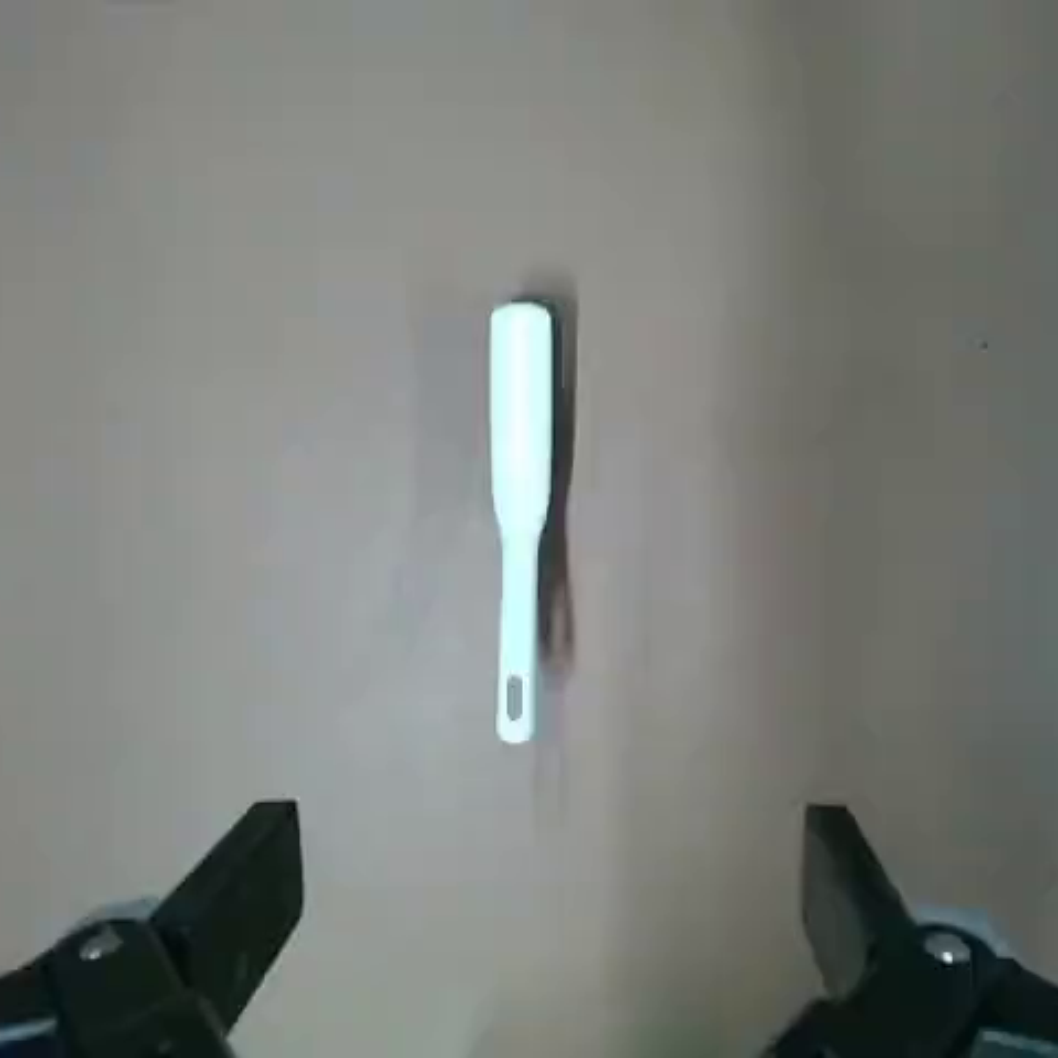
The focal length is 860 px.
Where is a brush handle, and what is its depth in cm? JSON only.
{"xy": [519, 556], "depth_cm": 55.5}
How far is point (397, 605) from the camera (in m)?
0.61
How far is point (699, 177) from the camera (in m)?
0.57
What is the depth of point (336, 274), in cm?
58.2
